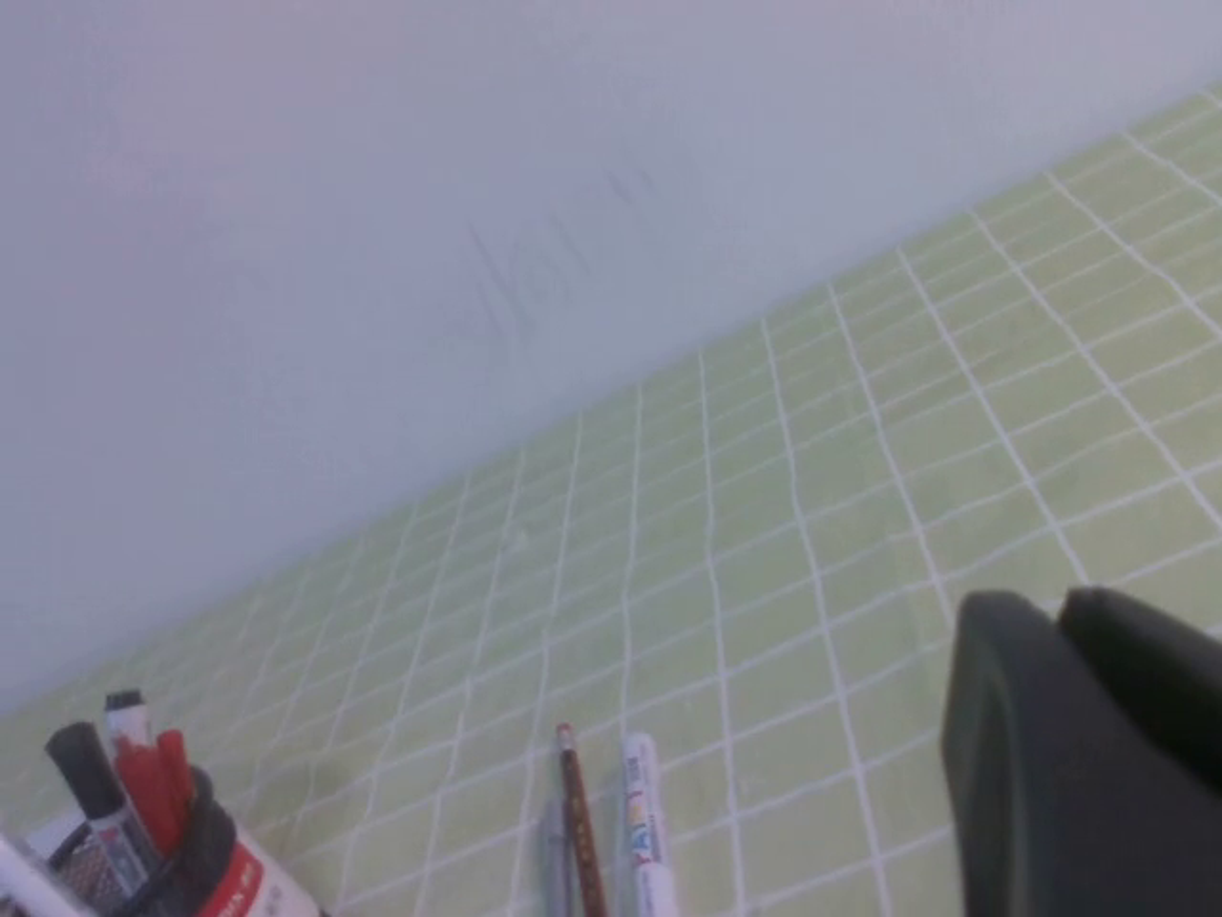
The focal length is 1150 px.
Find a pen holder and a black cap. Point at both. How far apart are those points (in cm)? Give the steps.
Pen holder: at (218, 874), depth ≈ 41.5 cm
Black cap: at (73, 746), depth ≈ 39.8 cm
Gap across the image ≈ 6.6 cm
Depth gap = 41.5 - 39.8 = 1.7 cm
Total distance = sqrt(gap across the image^2 + depth gap^2) = sqrt(6.6^2 + 1.7^2) = 6.8 cm
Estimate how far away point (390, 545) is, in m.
0.824
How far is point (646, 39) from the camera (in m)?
0.705
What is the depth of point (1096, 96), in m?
0.706
